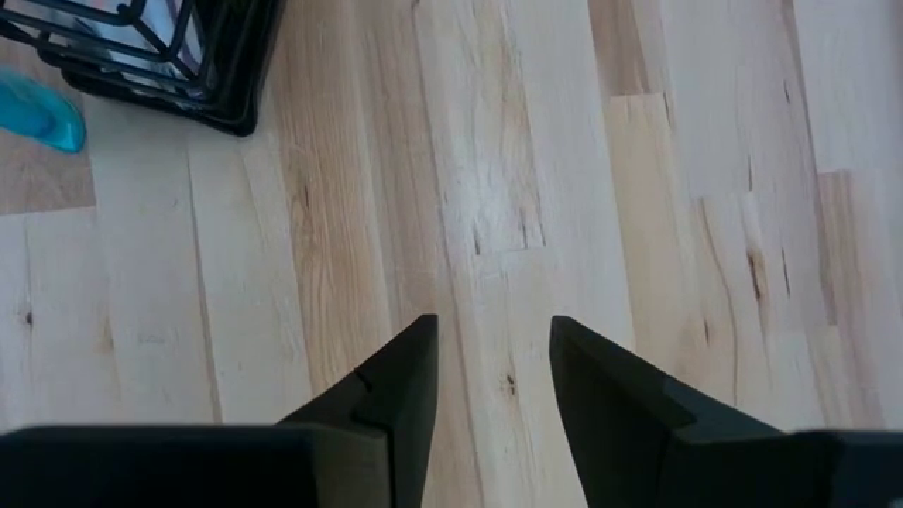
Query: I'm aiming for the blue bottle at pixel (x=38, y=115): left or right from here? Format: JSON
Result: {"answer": "left"}
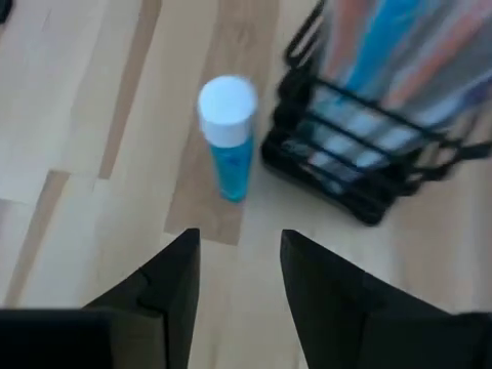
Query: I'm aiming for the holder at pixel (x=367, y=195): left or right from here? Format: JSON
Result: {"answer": "right"}
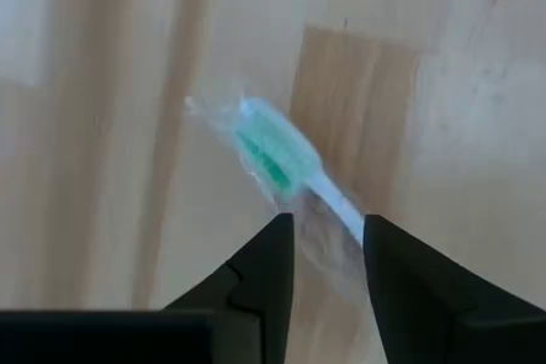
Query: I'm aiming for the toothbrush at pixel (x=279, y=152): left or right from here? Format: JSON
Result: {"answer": "left"}
